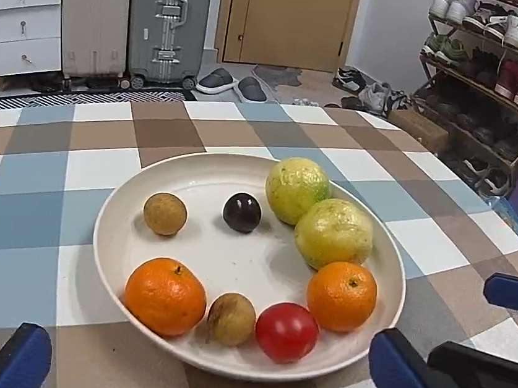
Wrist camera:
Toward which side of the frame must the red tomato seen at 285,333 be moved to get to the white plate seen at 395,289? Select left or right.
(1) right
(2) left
(1) right

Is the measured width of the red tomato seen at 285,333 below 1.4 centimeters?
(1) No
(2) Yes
(1) No

